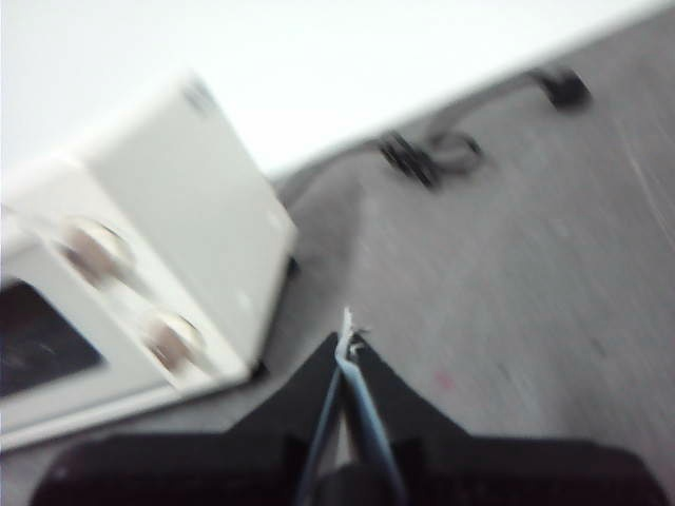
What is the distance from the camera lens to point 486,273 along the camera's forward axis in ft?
1.177

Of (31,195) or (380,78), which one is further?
(380,78)

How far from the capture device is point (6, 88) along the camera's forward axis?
28.93 inches

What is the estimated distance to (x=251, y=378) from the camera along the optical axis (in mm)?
381

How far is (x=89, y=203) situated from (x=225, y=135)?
0.179m

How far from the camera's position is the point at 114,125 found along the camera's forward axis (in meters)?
0.302

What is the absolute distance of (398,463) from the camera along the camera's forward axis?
0.070m

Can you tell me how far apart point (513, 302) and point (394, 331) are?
0.282ft

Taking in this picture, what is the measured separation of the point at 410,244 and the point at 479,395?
0.190m

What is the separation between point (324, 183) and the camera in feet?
2.206

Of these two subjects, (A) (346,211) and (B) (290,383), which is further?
(A) (346,211)

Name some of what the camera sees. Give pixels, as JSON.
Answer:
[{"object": "cord", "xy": [432, 156]}]

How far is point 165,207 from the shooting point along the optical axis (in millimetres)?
317

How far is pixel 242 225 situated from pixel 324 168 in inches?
13.72

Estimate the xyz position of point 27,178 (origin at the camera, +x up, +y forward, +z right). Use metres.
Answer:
(0.040, 0.264, -0.176)

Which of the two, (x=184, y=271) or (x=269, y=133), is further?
(x=269, y=133)

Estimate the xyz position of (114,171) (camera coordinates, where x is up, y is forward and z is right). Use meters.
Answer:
(0.048, 0.283, -0.137)

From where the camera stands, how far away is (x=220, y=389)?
38.6 cm
